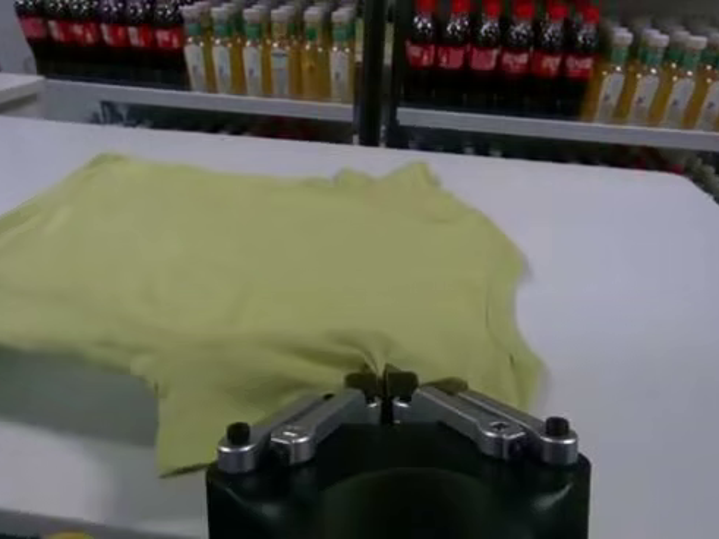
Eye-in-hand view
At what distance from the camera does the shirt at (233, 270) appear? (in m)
Estimated at 0.422 m.
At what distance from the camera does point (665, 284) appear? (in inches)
Estimated at 16.8 in.
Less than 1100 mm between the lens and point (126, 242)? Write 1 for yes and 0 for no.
1
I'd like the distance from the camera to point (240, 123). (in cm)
Maybe 144.9 cm.
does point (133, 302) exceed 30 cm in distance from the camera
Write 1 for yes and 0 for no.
1
